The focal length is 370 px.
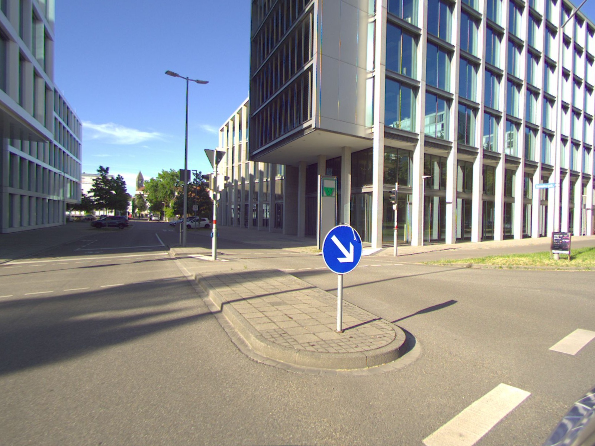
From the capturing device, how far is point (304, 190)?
1337 inches

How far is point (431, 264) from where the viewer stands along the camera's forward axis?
14.3 meters

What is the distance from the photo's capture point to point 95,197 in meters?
42.2

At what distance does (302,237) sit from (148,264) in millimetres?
19390

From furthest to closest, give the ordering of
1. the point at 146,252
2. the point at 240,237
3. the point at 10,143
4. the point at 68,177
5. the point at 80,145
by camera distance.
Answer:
1. the point at 80,145
2. the point at 68,177
3. the point at 10,143
4. the point at 240,237
5. the point at 146,252

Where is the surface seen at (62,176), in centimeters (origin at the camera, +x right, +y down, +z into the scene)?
(-3382, -648, 5242)

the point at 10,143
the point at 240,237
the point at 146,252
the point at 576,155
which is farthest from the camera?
the point at 576,155

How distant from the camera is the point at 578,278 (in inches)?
414

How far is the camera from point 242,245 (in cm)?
2190

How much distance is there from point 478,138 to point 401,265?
70.4 feet

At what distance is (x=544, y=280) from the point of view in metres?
9.91

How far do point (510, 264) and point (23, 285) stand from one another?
614 inches

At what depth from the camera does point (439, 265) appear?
1384 cm

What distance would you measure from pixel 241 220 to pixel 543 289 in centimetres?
4765

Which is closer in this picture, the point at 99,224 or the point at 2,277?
the point at 2,277

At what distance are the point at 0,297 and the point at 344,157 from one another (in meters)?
22.3

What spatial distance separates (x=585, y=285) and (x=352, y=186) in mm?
20353

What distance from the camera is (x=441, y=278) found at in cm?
997

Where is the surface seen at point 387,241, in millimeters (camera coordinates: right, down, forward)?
(6768, 1302, 28013)

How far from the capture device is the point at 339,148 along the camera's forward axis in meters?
28.4

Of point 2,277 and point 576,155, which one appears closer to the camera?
point 2,277

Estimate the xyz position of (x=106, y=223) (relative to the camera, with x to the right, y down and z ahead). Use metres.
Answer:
(-22.54, 0.11, 42.98)

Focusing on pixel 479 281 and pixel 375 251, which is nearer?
pixel 479 281
